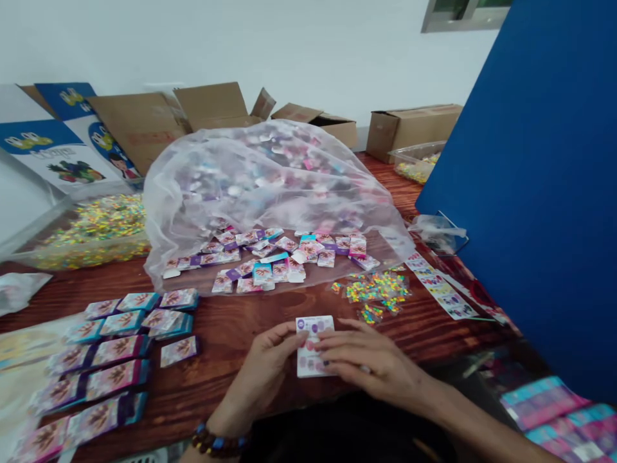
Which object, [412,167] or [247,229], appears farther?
[412,167]

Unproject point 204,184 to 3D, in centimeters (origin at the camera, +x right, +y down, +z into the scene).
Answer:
(-34.1, -20.7, 66.4)

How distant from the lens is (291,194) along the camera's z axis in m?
0.62

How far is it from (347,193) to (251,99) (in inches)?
23.26

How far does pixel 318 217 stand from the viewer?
55.8 cm

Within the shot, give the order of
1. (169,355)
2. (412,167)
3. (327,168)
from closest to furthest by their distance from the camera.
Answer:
1. (169,355)
2. (327,168)
3. (412,167)

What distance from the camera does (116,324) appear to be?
1.245 feet

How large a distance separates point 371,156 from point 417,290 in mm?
979

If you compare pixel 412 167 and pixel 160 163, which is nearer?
pixel 160 163

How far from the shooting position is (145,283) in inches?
20.23

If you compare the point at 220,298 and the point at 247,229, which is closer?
the point at 220,298

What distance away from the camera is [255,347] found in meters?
0.27

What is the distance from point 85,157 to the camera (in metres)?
0.68

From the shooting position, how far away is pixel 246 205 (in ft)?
2.22

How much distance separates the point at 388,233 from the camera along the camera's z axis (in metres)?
0.58

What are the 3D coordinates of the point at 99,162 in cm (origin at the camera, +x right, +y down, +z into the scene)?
(-73.1, -32.3, 70.5)

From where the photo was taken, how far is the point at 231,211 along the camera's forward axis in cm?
63.0

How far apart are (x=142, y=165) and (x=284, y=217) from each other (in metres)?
0.74

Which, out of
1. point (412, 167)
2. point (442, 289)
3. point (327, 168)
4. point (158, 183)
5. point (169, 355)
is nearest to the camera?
point (169, 355)

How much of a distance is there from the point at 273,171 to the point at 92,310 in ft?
2.05

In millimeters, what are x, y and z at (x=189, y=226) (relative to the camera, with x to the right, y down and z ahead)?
(-348, -19, 593)

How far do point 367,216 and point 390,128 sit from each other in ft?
2.12

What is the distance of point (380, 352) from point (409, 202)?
2.159ft
